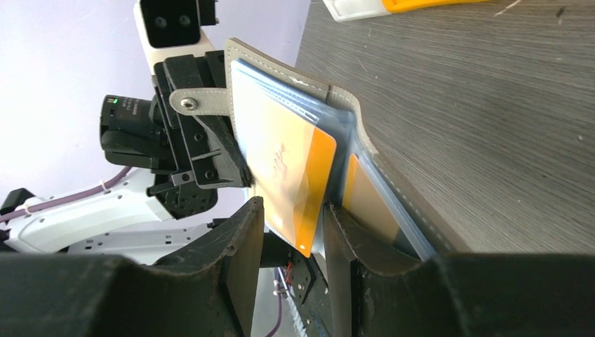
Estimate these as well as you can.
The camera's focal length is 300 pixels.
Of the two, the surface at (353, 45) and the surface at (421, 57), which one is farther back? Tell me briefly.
My answer is the surface at (353, 45).
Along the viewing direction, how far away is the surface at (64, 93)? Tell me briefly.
That's 23.3 inches.
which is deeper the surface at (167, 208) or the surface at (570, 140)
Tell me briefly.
Farther: the surface at (167, 208)
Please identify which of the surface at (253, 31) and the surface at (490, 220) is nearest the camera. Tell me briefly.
Looks like the surface at (490, 220).
